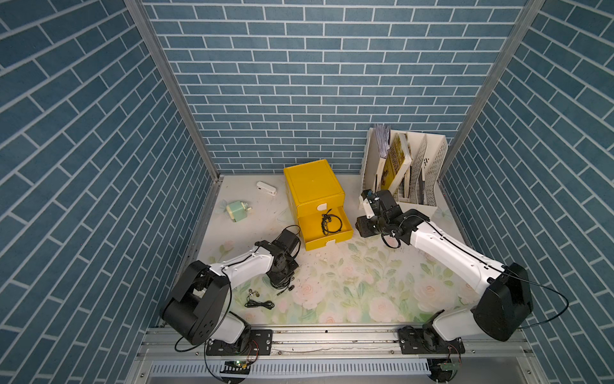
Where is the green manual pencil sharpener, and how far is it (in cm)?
(237, 211), 100.2 cm
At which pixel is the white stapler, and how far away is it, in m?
(271, 190), 1.133 m
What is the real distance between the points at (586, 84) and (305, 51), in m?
0.79
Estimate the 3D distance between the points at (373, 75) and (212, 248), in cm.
93.0
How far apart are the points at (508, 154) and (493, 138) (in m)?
0.11
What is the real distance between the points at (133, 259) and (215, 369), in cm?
41.6
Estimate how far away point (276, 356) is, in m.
0.73
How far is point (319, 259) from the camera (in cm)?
94.1
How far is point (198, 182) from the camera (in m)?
1.11
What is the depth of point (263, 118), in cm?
102.4
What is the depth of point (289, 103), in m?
0.97
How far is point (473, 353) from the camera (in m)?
0.73
